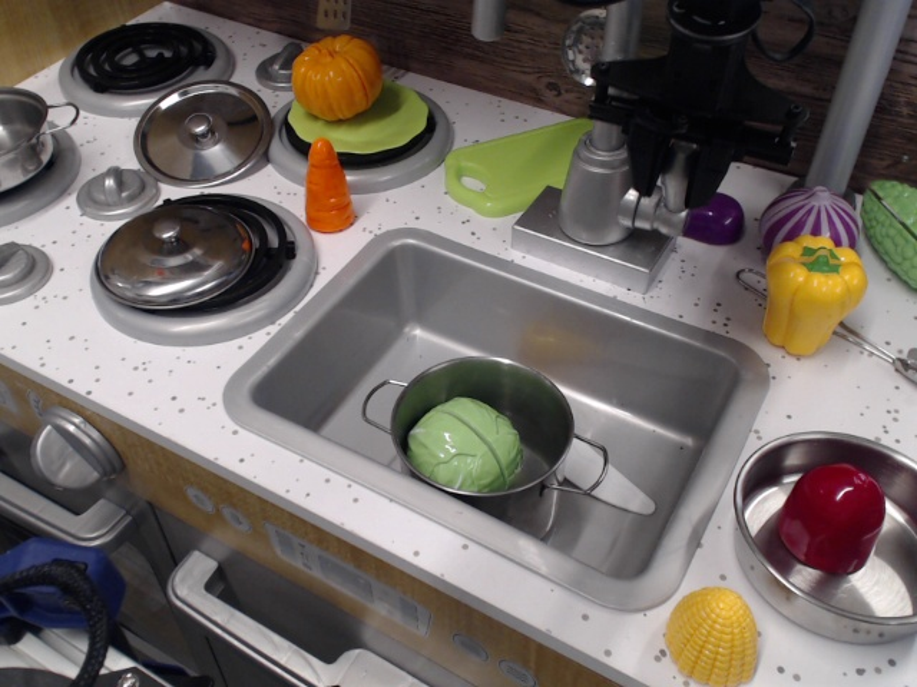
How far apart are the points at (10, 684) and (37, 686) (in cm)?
0.8
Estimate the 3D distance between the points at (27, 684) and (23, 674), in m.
0.004
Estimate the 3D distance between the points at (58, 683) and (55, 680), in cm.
0.1
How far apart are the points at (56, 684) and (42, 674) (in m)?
0.006
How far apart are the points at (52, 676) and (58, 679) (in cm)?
0.2
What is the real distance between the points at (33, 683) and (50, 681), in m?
0.005
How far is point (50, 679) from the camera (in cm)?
25.9
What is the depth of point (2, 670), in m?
0.26
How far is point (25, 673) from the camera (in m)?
0.26
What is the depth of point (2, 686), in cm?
25.7
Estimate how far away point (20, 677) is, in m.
0.26
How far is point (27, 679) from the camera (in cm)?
25.8
